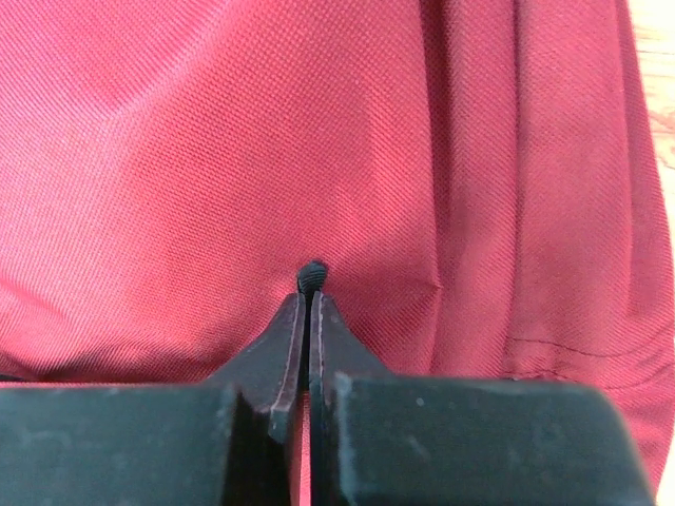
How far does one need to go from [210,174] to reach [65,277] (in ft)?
0.195

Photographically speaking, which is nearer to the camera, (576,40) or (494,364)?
(576,40)

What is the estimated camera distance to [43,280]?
138 mm

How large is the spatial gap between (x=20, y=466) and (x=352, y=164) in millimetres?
108

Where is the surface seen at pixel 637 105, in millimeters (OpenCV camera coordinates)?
(88, -43, 138)

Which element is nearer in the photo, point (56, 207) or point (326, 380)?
point (326, 380)

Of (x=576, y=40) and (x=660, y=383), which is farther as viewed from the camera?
(x=660, y=383)

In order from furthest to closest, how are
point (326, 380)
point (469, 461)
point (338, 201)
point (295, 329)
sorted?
point (338, 201), point (295, 329), point (326, 380), point (469, 461)

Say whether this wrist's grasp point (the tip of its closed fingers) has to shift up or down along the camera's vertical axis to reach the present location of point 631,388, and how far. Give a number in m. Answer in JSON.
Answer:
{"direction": "down", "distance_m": 0.028}

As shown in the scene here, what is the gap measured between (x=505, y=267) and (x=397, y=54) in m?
0.075

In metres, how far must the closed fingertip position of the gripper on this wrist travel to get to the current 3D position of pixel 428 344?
0.048

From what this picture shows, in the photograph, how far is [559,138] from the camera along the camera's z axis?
13.3 centimetres

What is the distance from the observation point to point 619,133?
12.9cm

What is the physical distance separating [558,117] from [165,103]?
0.108m

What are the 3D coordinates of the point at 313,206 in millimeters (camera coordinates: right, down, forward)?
(-7, -13, 130)

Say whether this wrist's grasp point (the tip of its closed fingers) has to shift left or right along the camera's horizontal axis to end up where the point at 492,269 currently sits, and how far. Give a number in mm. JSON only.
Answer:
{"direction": "right", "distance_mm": 66}

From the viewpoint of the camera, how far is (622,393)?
15.8 centimetres

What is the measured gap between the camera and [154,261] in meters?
0.130

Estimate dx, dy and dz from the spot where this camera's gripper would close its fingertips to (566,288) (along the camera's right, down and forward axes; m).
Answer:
(0.090, -0.006, 0.002)

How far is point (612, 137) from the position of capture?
13.0 centimetres

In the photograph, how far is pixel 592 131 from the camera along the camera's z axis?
0.130m

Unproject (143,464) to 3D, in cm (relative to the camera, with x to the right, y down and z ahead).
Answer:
(-1.3, 1.5, 3.0)

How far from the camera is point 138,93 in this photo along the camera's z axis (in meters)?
0.119

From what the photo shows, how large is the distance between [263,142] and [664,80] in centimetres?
16.2

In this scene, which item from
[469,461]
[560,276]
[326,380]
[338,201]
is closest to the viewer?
[469,461]

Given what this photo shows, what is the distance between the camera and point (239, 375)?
0.268 ft
